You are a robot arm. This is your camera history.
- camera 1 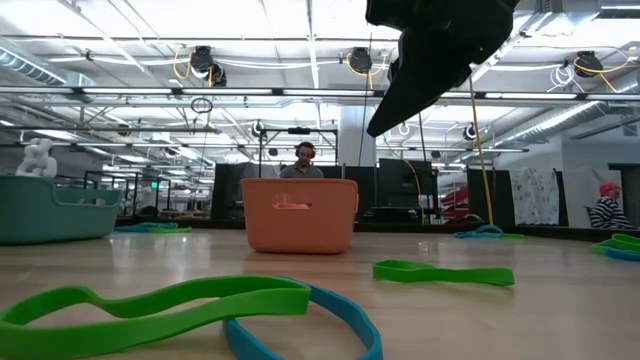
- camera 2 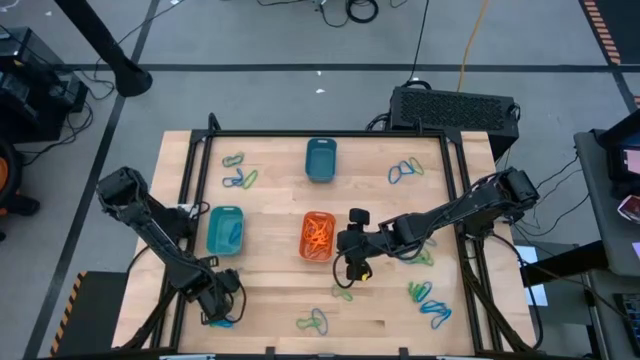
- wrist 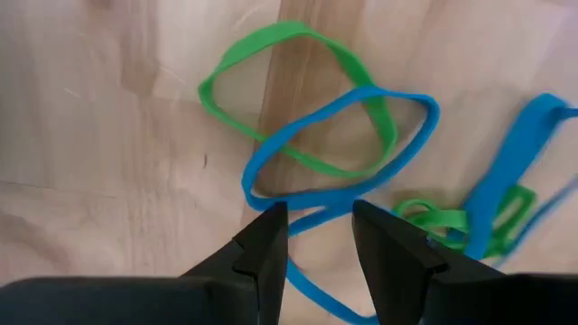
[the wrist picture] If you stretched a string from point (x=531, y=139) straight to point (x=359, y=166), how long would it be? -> 65 mm
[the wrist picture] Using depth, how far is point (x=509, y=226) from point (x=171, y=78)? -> roughly 144 mm
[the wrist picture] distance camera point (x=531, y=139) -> It's about 108 mm away.
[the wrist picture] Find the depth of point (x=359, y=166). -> I'd estimate 112 mm.
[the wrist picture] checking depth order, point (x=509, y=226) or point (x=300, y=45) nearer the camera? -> Point (x=300, y=45) is nearer.
